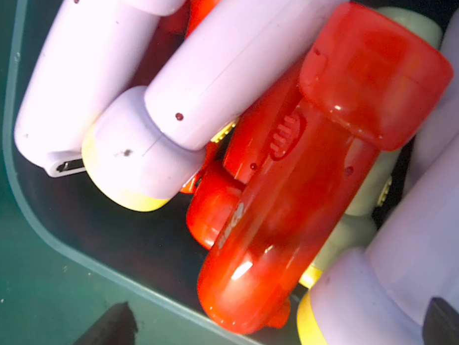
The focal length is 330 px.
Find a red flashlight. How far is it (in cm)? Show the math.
Position in the image: (375, 78)
Edges: (215, 321), (404, 28)
Size in pixels = sqrt((404 - 215)**2 + (321 - 28)**2) = 349 px
True size ~ 11.9 cm
Depth = focal length * true size / size in pixels = 330 * 11.9 / 349 = 11.3 cm
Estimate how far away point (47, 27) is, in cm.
15.9
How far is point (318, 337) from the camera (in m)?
0.114
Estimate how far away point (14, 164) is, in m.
0.159
